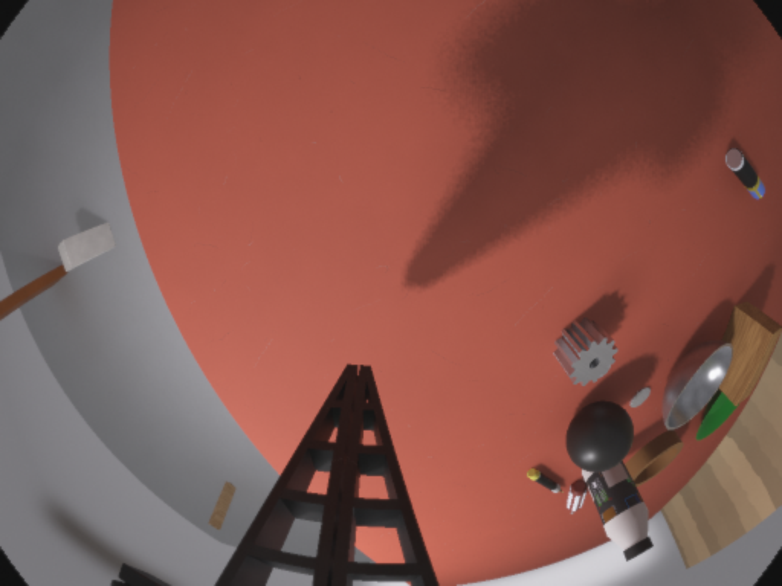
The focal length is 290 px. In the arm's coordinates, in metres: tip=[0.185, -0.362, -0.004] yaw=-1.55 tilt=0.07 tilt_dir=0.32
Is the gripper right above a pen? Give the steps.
Pen: pixel (544, 481)
Going straight down, the gripper lands at: (367, 328)
Offset right in the picture ≈ 0.176 m
Offset up in the picture ≈ -0.170 m
Picture right, in the arm's axes = (cos(yaw), sin(yaw)) = (cos(-1.55), sin(-1.55)) = (0.021, -1.000)
Picture up, in the arm's axes = (-sin(yaw), cos(yaw)) = (1.000, 0.021)
Move = offset right · picture right + offset up · picture up = 0.176 · (0.021, -1.000) + (-0.170) · (1.000, 0.021) = (-0.166, -0.180) m
Target = tip + move = (0.185, -0.362) + (-0.166, -0.180) = (0.019, -0.542) m
Length of the move = √((-0.166)² + (-0.180)²) = 0.245 m
Lined up (within 0.02 m)? 0.245 ≥ 0.02, so no
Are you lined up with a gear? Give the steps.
Gear: pixel (584, 350)
Going straight down, the gripper lands at: (367, 328)
Offset right in the picture ≈ 0.120 m
Offset up in the picture ≈ 0.006 m (measured in the arm's xy plane; from this camera angle, the point appears below the landing spot)
Picture right, in the arm's axes = (cos(yaw), sin(yaw)) = (cos(-1.55), sin(-1.55)) = (0.021, -1.000)
Picture up, in the arm's axes = (-sin(yaw), cos(yaw)) = (1.000, 0.021)
Move = offset right · picture right + offset up · picture up = 0.120 · (0.021, -1.000) + 0.006 · (1.000, 0.021) = (0.009, -0.120) m
Target = tip + move = (0.185, -0.362) + (0.009, -0.120) = (0.194, -0.482) m
Length of the move = √(0.009² + (-0.120)²) = 0.120 m
Lined up (within 0.02 m)? 0.120 ≥ 0.02, so no
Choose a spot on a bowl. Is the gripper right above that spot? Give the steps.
Bowl: pixel (698, 385)
Going straight down, the gripper lands at: (367, 328)
Offset right in the picture ≈ 0.337 m
Offset up in the picture ≈ -0.056 m
Picture right, in the arm's axes = (cos(yaw), sin(yaw)) = (cos(-1.55), sin(-1.55)) = (0.021, -1.000)
Picture up, in the arm's axes = (-sin(yaw), cos(yaw)) = (1.000, 0.021)
Move = offset right · picture right + offset up · picture up = 0.337 · (0.021, -1.000) + (-0.056) · (1.000, 0.021) = (-0.049, -0.338) m
Target = tip + move = (0.185, -0.362) + (-0.049, -0.338) = (0.136, -0.700) m
Length of the move = √((-0.049)² + (-0.338)²) = 0.342 m
Lined up (within 0.02 m)? 0.342 ≥ 0.02, so no
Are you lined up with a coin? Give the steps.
Coin: pixel (640, 397)
Going straight down, the gripper lands at: (367, 328)
Offset right in the picture ≈ 0.244 m
Offset up in the picture ≈ -0.067 m
Picture right, in the arm's axes = (cos(yaw), sin(yaw)) = (cos(-1.55), sin(-1.55)) = (0.021, -1.000)
Picture up, in the arm's axes = (-sin(yaw), cos(yaw)) = (1.000, 0.021)
Move = offset right · picture right + offset up · picture up = 0.244 · (0.021, -1.000) + (-0.067) · (1.000, 0.021) = (-0.062, -0.245) m
Target = tip + move = (0.185, -0.362) + (-0.062, -0.245) = (0.123, -0.607) m
Length of the move = √((-0.062)² + (-0.245)²) = 0.253 m
Lined up (within 0.02 m)? 0.253 ≥ 0.02, so no
